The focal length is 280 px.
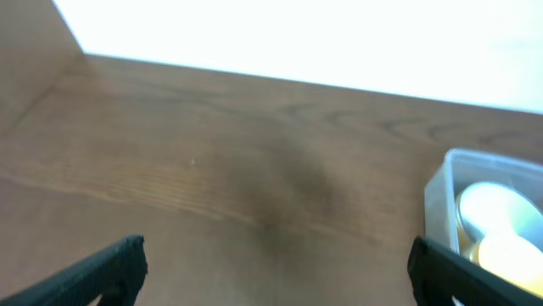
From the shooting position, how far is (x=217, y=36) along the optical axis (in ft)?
1.911

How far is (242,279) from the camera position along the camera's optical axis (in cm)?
38.2

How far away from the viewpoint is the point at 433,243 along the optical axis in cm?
8.3

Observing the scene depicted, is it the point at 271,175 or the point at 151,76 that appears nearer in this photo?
the point at 271,175

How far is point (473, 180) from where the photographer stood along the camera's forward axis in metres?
0.443

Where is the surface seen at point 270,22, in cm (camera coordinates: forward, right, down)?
(54.2, -0.7, -25.8)

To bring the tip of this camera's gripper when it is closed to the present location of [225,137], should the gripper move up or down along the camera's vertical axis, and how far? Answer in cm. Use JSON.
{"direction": "up", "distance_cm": 6.5}

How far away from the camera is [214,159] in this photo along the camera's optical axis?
497mm

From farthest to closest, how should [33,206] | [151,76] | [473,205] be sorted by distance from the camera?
[151,76]
[33,206]
[473,205]

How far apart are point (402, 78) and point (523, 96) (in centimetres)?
25.5

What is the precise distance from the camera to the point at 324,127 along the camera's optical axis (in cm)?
55.0

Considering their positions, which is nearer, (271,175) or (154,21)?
(271,175)

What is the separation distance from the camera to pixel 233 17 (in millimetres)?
546

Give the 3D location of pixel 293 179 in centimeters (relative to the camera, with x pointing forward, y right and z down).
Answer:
(47.8, 3.4, 4.5)

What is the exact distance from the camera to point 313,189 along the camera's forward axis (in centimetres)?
46.8

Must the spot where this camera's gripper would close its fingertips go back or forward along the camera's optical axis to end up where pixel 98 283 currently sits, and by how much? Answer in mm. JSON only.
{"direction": "back", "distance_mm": 21}

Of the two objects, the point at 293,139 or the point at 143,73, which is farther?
the point at 143,73

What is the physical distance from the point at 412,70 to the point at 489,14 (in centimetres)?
14.7

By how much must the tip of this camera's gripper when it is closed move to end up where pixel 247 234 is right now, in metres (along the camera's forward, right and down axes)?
(0.325, -0.039, 0.089)

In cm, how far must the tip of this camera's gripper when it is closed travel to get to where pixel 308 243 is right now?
33.9

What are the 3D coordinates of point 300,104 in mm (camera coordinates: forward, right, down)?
(585, 57, -103)

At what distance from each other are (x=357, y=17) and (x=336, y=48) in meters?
0.071

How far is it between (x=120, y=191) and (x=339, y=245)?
362mm

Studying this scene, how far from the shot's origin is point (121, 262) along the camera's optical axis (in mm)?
84

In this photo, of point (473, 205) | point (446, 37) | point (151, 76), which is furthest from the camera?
point (151, 76)

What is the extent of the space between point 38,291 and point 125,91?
0.616 m

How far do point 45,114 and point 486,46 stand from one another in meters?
0.864
